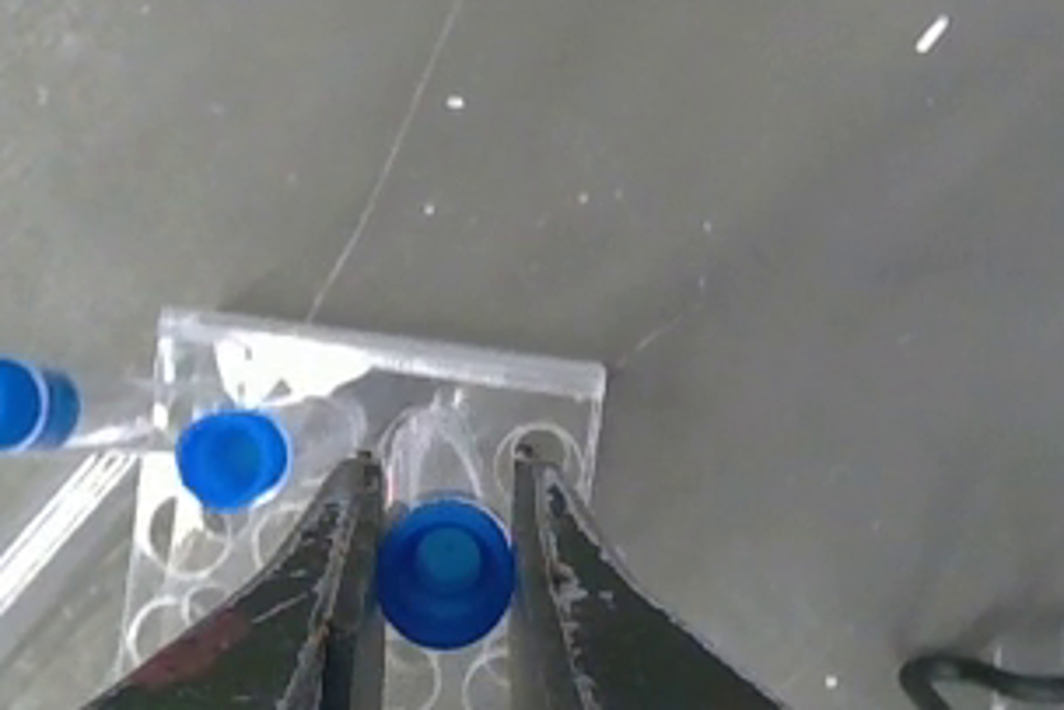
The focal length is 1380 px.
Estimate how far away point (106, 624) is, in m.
0.263
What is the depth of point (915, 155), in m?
0.255
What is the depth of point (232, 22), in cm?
26.1
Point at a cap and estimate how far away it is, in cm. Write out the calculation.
Position in the image: (446, 554)
Edges: (444, 498), (444, 648)
Size in pixels = 648 - 498 = 150 px
Actual size ~ 1.4 cm
Distance = focal length * actual size / size in pixels = 1380 * 1.4 / 150 = 12.9 cm
